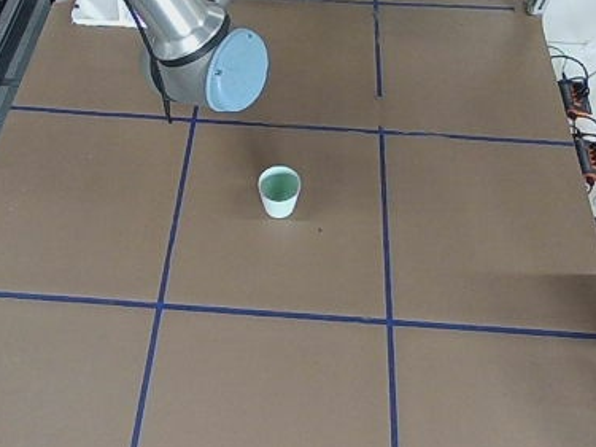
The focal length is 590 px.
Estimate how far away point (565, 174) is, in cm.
117.4
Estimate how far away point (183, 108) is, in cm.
126.7
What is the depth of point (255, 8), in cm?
145.1
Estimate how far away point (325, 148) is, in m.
1.214
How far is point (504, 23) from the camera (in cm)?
142.4
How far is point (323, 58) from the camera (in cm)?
135.1
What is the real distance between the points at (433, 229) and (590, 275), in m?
0.285
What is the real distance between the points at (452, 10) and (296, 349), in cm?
91.1
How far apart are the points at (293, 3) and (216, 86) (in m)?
0.733
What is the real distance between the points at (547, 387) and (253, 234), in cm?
54.8
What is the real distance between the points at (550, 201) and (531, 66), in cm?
35.6
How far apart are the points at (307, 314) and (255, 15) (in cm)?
75.3
